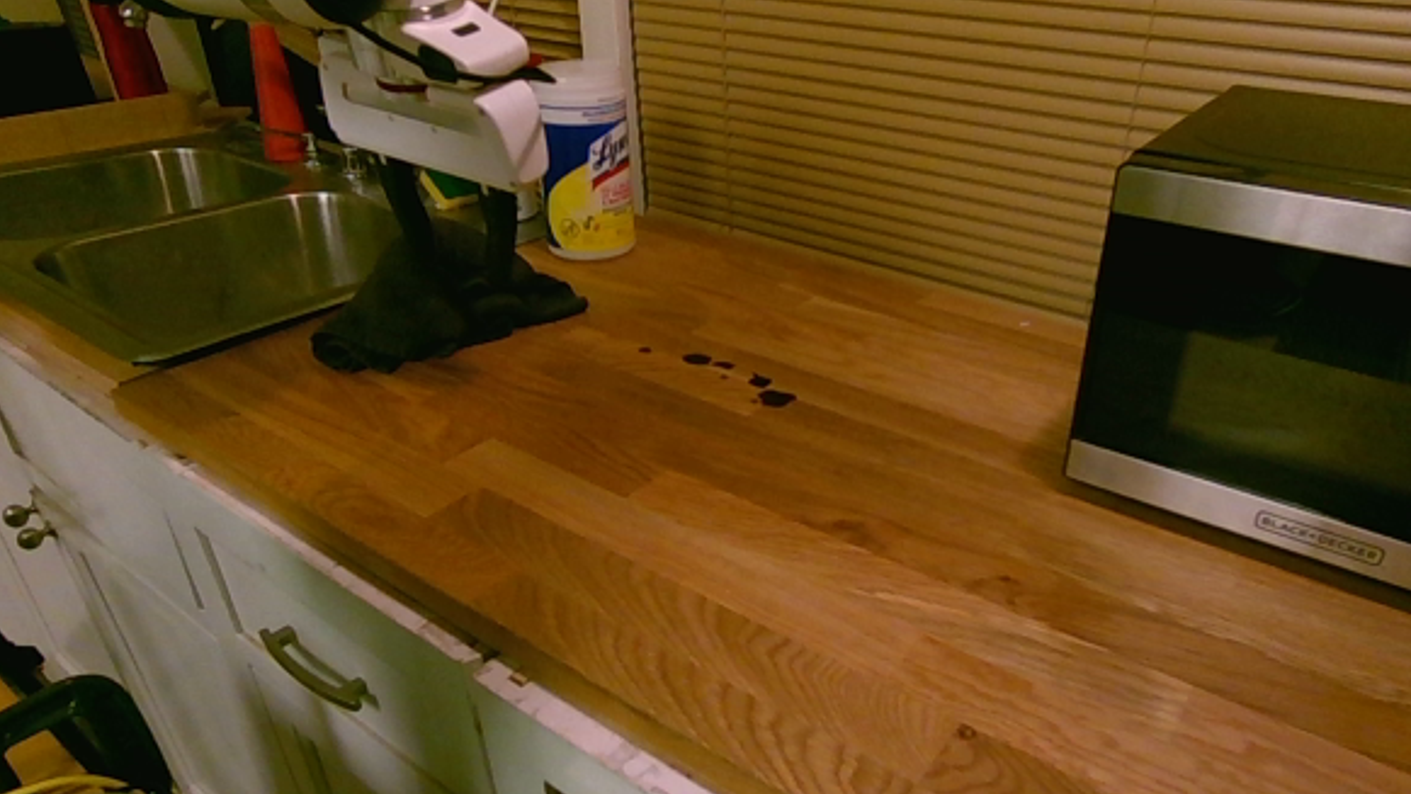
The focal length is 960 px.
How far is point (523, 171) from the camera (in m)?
0.69
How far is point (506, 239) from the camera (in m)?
0.76
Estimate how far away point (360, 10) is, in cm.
57.4
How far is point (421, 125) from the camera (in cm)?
71.1
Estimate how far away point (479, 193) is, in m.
0.73
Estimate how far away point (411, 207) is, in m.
0.79
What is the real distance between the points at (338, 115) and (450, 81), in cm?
16.1
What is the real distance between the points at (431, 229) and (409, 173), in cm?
5.3
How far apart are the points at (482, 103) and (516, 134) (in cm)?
3.0
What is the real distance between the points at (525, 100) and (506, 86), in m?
0.02
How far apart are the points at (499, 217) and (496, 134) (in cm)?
8.3
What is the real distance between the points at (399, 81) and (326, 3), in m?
0.12
